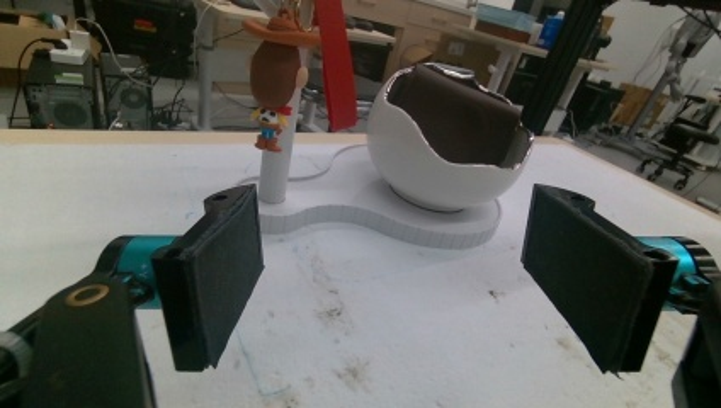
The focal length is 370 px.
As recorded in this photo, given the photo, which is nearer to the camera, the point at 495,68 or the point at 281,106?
the point at 281,106

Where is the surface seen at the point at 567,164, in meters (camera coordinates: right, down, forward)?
(0.332, -0.065, 0.592)

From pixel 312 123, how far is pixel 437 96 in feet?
6.272

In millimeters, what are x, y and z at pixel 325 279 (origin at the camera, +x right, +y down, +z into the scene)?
(-22, 48, 234)

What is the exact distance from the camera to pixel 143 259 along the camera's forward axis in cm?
7.8

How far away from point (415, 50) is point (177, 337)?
2.738 m

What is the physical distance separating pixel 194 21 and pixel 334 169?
246.4cm

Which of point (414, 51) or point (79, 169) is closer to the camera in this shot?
point (79, 169)

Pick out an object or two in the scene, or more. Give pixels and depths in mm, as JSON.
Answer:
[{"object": "cloth", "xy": [459, 116], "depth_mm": 296}]

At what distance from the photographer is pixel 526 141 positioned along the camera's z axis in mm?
299

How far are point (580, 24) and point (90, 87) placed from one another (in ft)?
5.229

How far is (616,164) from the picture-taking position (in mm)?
3031

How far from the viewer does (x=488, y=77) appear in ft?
8.166

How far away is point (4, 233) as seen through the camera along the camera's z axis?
20.6 centimetres

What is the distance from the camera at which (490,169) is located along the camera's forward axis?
0.868ft

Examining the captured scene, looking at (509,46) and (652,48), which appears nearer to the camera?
(509,46)

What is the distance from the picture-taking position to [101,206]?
244mm

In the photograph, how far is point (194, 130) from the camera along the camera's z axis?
176.0 cm
